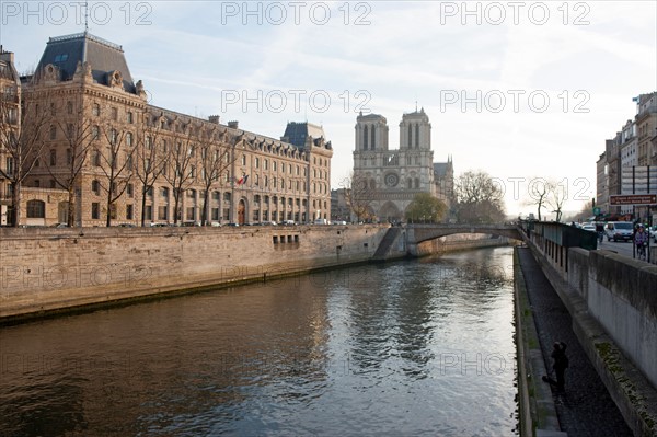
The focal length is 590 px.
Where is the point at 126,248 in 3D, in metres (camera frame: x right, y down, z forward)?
(-12.31, 1.80, 35.72)

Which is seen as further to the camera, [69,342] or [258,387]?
[69,342]

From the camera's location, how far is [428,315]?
30938 millimetres

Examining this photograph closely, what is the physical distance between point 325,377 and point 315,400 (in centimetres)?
219

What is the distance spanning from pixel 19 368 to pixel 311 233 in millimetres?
39094

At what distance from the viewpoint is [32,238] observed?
29.8 meters

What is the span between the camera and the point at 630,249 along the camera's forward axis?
3228 centimetres

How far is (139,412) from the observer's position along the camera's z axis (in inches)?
637

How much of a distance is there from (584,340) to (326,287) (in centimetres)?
2818

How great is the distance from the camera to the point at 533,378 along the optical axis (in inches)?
512

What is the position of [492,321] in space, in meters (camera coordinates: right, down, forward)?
(8.33, 5.24, 29.84)

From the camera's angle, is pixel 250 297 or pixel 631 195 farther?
pixel 250 297

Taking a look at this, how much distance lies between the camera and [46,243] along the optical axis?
30531 millimetres

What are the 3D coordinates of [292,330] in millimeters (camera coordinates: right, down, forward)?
(-1626, 5103, 26781)

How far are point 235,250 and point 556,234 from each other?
25642mm

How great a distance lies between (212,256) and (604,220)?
57.7 m

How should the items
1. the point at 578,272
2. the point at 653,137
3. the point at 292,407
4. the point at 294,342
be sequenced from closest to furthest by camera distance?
the point at 292,407
the point at 578,272
the point at 294,342
the point at 653,137

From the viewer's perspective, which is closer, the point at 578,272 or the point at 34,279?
the point at 578,272

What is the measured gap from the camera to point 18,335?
963 inches

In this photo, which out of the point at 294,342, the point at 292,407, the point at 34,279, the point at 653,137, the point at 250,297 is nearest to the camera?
the point at 292,407

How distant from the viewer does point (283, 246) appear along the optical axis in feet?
172

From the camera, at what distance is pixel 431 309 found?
108 feet

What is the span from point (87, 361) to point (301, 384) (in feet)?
26.3
